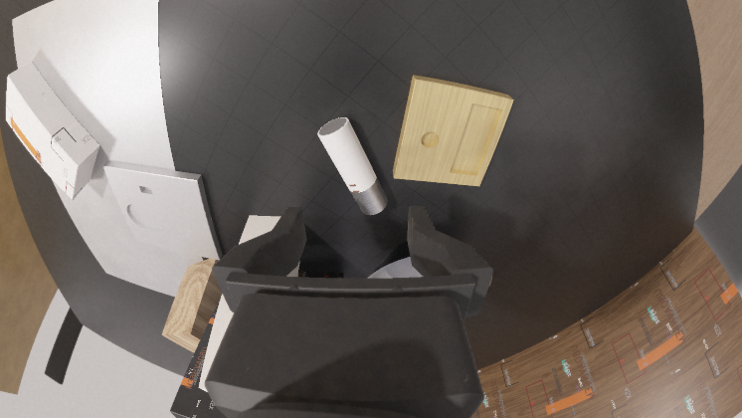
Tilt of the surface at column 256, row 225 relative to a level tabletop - 90°
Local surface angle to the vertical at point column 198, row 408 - 17°
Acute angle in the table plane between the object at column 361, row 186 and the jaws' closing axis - 69°
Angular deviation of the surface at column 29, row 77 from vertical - 0°
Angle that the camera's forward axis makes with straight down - 43°
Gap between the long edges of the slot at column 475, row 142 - 1 inch
